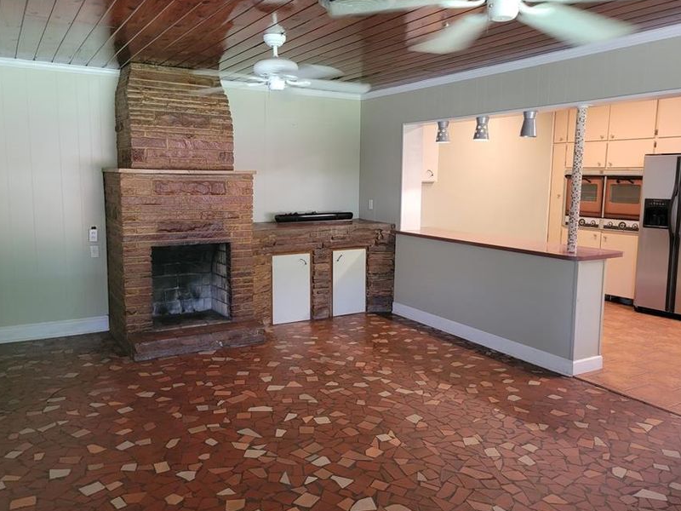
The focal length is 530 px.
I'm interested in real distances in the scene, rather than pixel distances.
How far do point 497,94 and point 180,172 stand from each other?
269 cm

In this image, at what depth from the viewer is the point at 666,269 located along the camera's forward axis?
5.54m

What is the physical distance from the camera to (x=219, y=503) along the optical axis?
93.8 inches

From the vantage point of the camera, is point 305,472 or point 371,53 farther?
point 371,53

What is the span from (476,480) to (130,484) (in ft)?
5.42

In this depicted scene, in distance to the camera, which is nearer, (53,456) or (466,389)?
(53,456)

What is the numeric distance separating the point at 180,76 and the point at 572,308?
143 inches

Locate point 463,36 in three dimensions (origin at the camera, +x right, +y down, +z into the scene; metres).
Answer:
(0.73, -1.30, 3.12)

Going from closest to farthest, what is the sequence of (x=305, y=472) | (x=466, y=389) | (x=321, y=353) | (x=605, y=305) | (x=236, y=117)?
(x=305, y=472) < (x=466, y=389) < (x=321, y=353) < (x=236, y=117) < (x=605, y=305)

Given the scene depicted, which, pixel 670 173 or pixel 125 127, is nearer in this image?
pixel 125 127

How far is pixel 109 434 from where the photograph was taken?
2.99 m

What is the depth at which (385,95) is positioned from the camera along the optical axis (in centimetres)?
559

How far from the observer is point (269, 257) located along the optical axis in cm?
505

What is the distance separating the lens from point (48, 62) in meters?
4.30

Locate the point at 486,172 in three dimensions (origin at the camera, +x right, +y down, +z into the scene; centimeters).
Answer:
(175, -100, 638)

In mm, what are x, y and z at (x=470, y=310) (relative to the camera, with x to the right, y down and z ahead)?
(1164, 491, 4785)

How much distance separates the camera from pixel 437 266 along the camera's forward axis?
5.12 metres

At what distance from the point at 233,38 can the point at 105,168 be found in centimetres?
194

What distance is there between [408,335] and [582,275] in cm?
164

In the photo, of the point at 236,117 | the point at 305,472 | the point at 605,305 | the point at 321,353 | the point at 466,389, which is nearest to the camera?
the point at 305,472

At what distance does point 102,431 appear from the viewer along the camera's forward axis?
303 cm

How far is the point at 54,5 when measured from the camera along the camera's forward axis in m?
2.82

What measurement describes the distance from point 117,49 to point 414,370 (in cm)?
324
